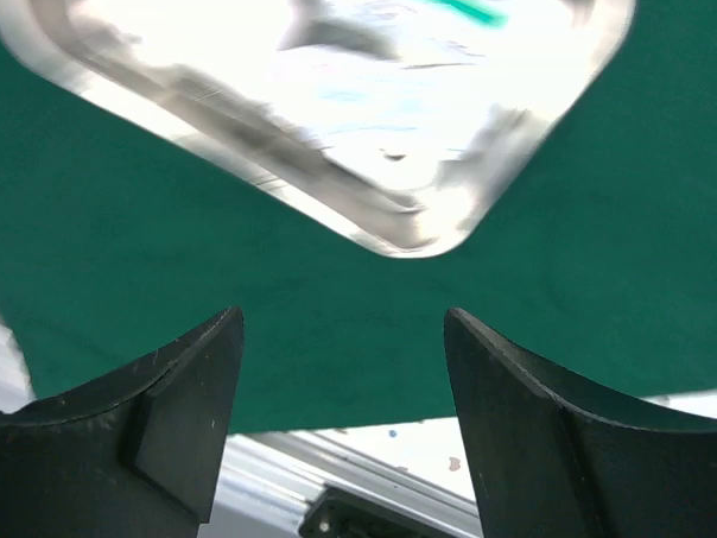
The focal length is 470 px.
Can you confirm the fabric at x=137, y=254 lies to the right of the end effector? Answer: no
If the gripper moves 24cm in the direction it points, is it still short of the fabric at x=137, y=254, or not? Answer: no
